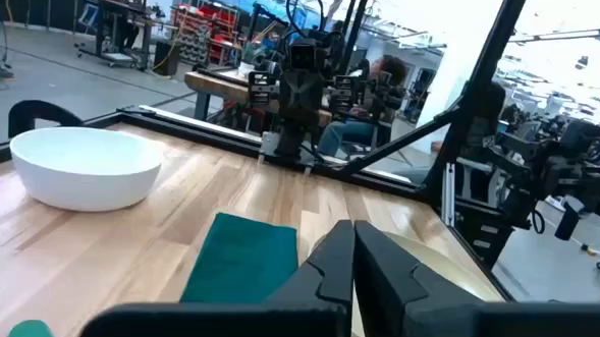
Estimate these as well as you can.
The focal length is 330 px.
- In which direction and by how much should the end effector translate sideways to align with the white bowl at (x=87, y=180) (centimeters)? Count right as positive.
= -27.9
- What's the approach-axis offset to the white bowl from the fingertips (centimeters)?
= 24.3
